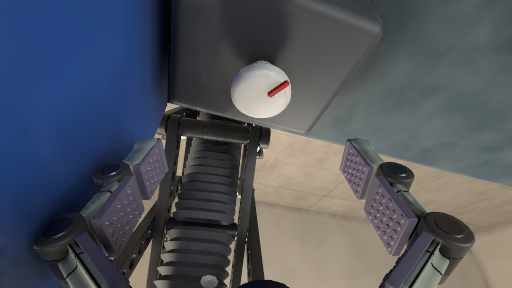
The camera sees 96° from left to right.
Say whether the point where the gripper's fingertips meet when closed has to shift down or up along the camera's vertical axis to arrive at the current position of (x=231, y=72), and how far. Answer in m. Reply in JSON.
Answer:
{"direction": "up", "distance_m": 0.053}

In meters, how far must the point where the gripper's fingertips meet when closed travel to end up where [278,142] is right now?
1.279

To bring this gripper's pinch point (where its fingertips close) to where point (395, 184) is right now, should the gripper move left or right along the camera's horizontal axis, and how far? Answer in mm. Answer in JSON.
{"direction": "right", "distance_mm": 61}

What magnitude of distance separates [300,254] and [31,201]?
2065 millimetres

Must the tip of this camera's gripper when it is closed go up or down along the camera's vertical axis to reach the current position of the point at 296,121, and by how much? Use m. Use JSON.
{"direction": "up", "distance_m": 0.024}

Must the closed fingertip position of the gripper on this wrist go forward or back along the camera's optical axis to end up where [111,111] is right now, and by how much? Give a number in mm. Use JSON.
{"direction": "back", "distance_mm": 33}

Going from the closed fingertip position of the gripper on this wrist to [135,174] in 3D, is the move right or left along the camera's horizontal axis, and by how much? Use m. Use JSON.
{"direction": "left", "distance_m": 0.057}

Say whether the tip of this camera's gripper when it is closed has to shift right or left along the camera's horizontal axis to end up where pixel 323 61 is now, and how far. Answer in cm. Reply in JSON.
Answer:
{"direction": "right", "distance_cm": 4.3}

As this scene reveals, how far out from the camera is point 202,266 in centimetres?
45.1

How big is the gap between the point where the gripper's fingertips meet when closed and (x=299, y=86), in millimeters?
58

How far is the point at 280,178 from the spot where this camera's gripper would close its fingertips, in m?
1.632

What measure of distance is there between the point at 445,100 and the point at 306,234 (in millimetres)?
1983

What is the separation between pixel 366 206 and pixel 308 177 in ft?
5.413

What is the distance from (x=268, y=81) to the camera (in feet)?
0.415

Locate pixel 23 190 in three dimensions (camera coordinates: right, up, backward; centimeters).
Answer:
(-6.3, -1.3, -6.3)

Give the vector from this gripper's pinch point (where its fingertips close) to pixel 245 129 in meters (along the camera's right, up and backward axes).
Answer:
(-0.024, 0.039, -0.399)

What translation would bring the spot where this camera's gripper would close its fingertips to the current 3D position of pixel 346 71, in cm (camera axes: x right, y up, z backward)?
(5.9, 5.2, -0.9)

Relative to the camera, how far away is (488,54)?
0.183 meters

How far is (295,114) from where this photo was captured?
180mm

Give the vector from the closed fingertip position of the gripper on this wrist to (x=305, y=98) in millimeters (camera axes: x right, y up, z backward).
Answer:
(37, 39, -28)
